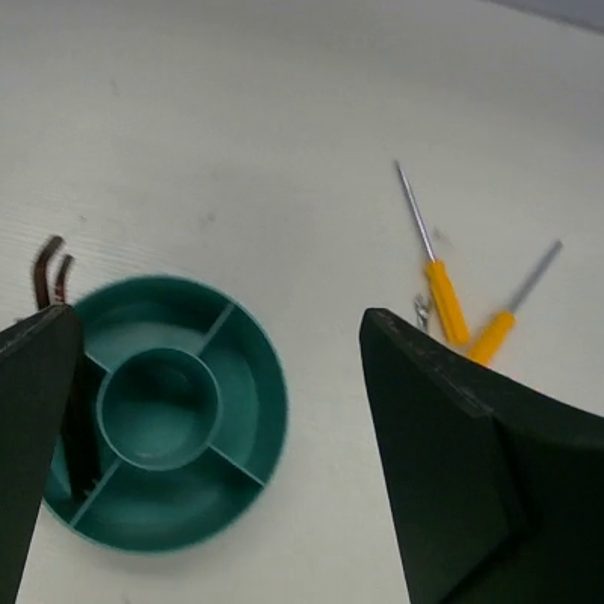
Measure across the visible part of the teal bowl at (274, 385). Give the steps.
Real span ≈ 14.8 cm
Opposite edges: (151, 551), (194, 282)
Span in pixels = √((194 − 151)² + (551 − 282)²) = 272 px
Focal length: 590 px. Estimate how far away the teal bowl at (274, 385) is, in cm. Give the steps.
Depth = focal length × real span ÷ span in pixels = 590 × 14.8 ÷ 272 = 32.1 cm
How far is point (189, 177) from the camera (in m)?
0.463
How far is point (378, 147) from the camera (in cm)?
50.5
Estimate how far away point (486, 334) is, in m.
0.461
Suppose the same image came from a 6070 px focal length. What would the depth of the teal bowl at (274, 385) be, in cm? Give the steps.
Depth = focal length × real span ÷ span in pixels = 6070 × 14.8 ÷ 272 = 330.3 cm
